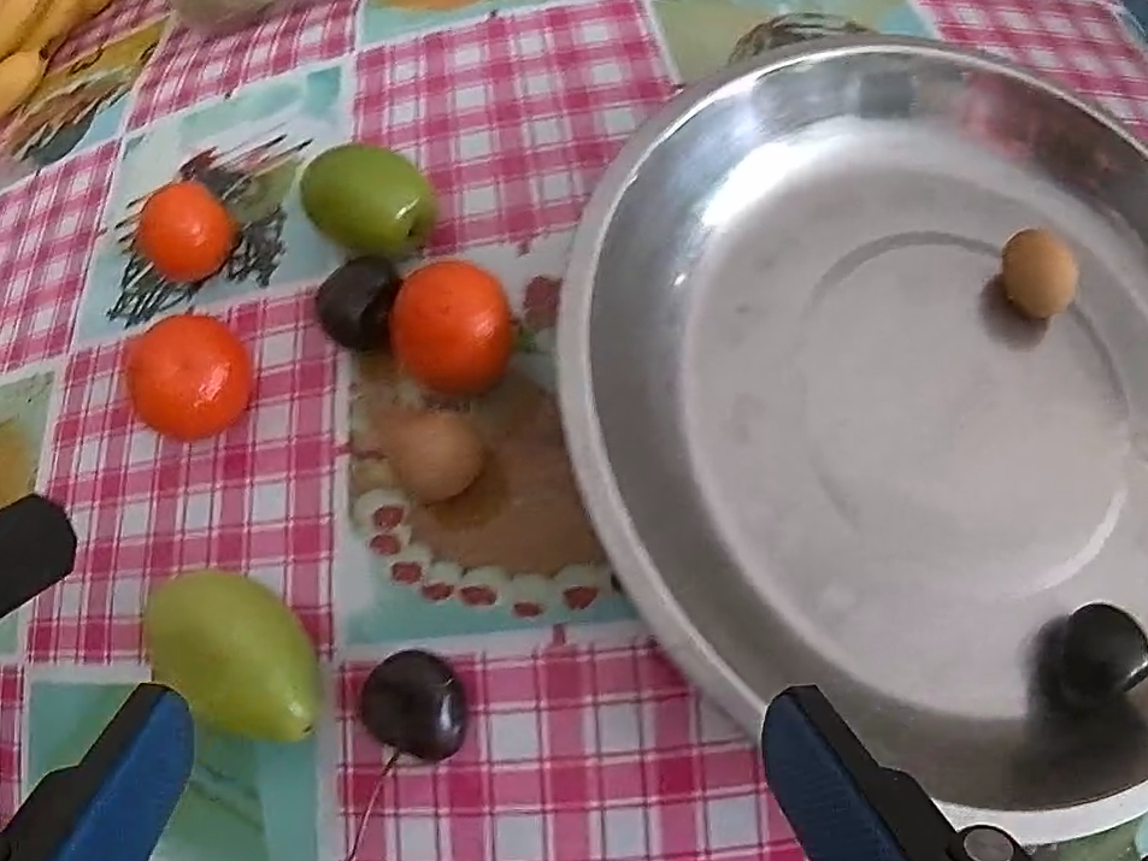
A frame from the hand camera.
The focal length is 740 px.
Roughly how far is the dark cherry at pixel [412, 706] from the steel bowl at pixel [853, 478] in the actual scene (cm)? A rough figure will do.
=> 13 cm
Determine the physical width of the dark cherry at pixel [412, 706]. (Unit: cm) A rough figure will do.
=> 3 cm
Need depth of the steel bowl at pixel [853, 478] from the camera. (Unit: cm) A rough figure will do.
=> 18 cm
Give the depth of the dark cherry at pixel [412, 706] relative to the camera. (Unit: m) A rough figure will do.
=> 0.17 m
